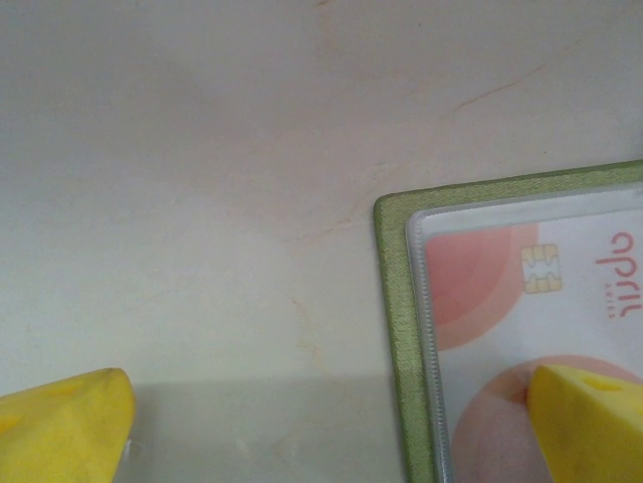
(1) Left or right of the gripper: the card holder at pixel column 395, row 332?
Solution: Right.
